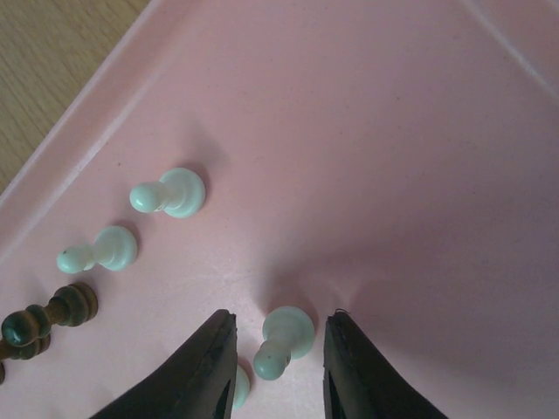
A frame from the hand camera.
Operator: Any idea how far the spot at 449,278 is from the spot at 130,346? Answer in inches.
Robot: Best guess: 4 in.
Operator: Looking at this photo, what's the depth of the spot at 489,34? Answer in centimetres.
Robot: Close to 8 cm.
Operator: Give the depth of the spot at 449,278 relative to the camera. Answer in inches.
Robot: 4 in or so.
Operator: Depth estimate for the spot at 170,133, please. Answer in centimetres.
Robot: About 11 cm.
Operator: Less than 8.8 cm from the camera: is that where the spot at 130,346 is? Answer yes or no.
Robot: No
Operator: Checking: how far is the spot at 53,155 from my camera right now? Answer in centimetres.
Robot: Approximately 12 cm.
